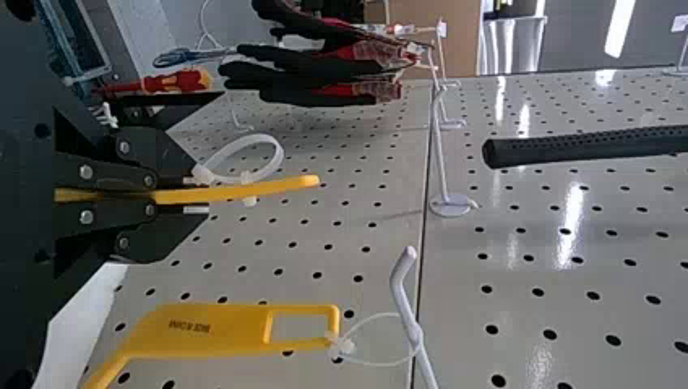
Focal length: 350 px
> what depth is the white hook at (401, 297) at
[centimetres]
11.7 centimetres
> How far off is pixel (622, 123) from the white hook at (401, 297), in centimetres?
40.0 centimetres
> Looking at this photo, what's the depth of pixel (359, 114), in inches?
19.7 inches
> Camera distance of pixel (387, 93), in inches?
15.6 inches
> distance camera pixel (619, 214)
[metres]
0.258 metres
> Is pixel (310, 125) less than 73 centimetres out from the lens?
yes
